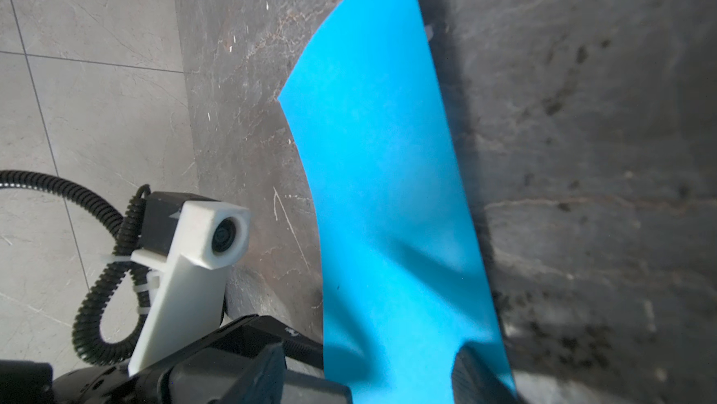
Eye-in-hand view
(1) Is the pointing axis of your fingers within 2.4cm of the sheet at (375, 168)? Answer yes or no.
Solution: No
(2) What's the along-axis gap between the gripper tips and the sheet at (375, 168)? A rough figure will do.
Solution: About 0.05m
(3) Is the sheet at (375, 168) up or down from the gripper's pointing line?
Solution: Up
